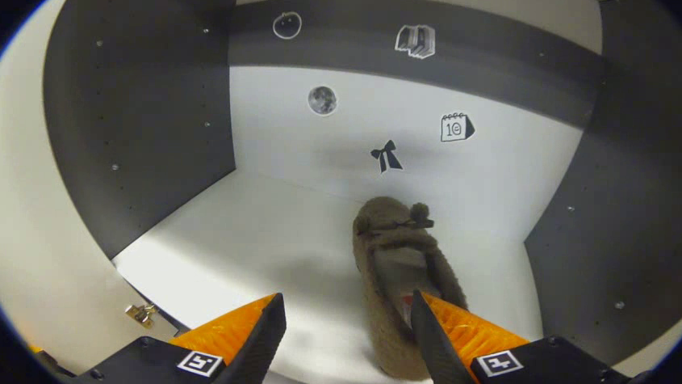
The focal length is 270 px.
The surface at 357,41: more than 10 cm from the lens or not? yes
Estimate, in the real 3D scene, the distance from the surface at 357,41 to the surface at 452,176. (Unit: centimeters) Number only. 22.4
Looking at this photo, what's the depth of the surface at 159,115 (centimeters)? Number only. 24.4
